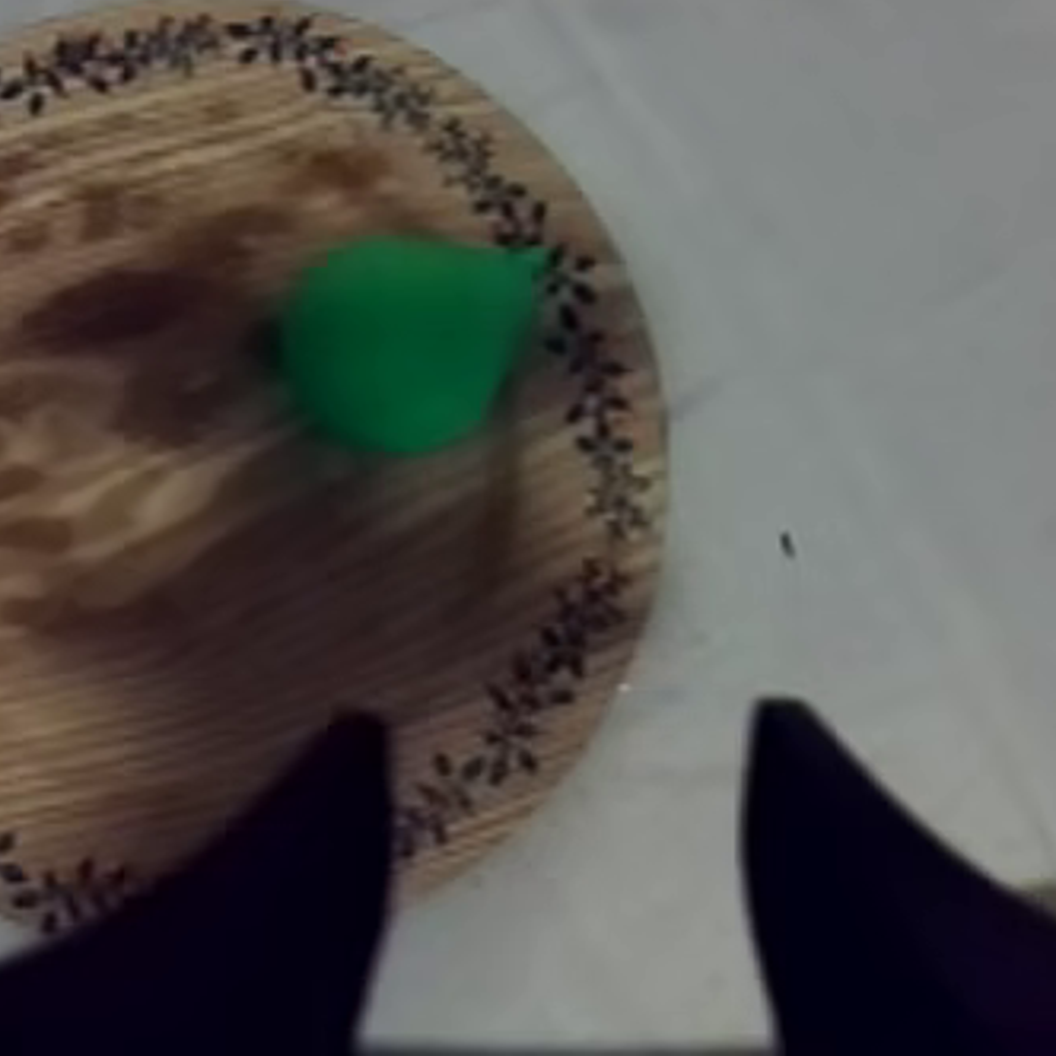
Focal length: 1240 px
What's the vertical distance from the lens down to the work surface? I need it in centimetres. 38.0 centimetres
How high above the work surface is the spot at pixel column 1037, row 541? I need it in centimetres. 0.0 centimetres
